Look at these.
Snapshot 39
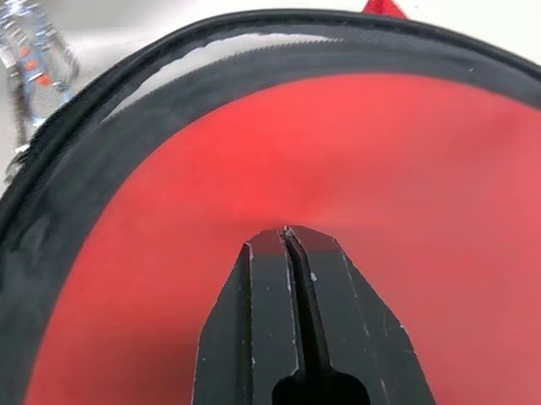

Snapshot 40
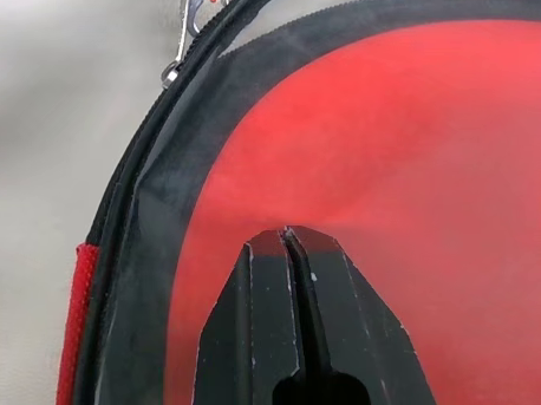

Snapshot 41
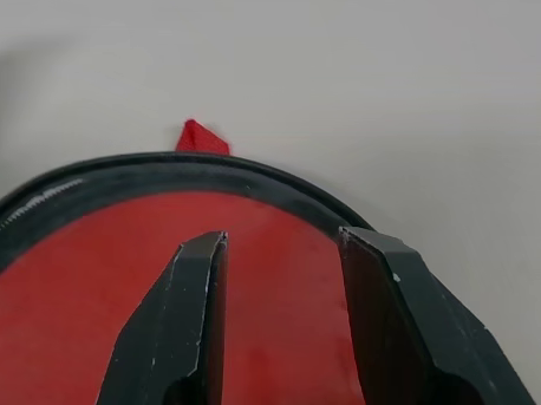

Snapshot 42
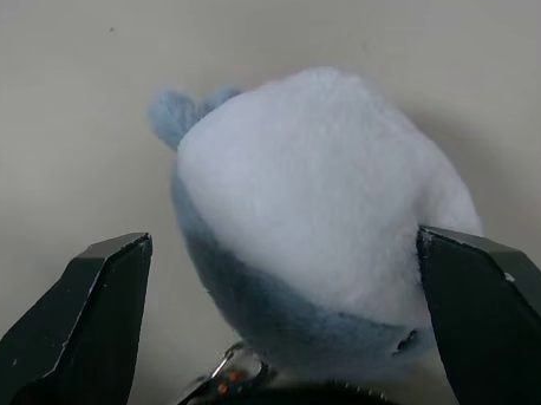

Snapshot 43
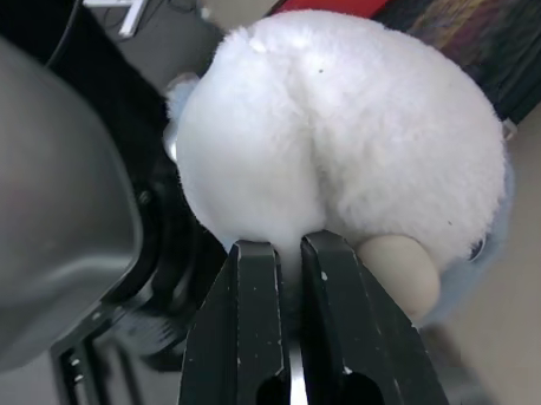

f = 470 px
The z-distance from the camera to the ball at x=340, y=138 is 9 centimeters.
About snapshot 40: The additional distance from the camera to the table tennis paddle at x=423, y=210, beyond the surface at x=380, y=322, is 4 centimeters.
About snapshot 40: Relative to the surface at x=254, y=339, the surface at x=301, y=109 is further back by 5 centimeters.
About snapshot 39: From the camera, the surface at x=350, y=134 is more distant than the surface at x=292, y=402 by 6 centimeters.
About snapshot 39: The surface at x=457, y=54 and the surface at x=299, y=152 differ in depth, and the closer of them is the surface at x=299, y=152.
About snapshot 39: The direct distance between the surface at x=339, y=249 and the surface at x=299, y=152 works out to 4 centimeters.
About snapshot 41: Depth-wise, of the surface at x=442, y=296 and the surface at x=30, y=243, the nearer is the surface at x=442, y=296.
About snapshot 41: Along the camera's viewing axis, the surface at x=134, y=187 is 15 centimeters out.
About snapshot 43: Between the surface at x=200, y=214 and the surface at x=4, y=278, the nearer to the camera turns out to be the surface at x=200, y=214.
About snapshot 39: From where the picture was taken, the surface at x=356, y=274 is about 8 centimeters away.
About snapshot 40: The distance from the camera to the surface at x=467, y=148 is 12 centimeters.
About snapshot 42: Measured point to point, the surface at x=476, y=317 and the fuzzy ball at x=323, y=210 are 3 centimeters apart.
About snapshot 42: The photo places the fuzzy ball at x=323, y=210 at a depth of 9 centimeters.
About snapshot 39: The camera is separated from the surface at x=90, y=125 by 11 centimeters.
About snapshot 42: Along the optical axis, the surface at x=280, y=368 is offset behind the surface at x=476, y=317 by 3 centimeters.
